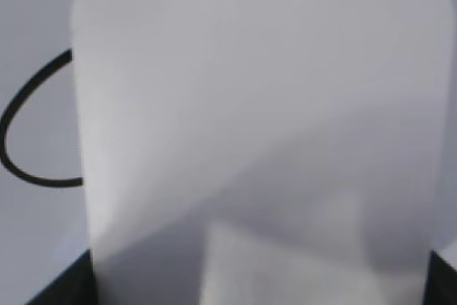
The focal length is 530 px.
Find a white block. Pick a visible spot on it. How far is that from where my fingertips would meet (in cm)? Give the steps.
Where the fingertips would meet: at (256, 271), depth ≈ 12.1 cm
White block: at (259, 136), depth ≈ 8.8 cm
Ahead = object depth − fingertip depth = 8.8 − 12.1 = -3.3 cm
Right of the fingertips ≈ 0.1 cm
Down from the fingertips ≈ -2.9 cm
Distance = √(ahead² + right² + down²) = √((-3.3)² + 0.1² + (-2.9)²) = 4.4 cm
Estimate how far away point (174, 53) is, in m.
0.085
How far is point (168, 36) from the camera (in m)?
0.084
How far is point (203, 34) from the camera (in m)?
0.084
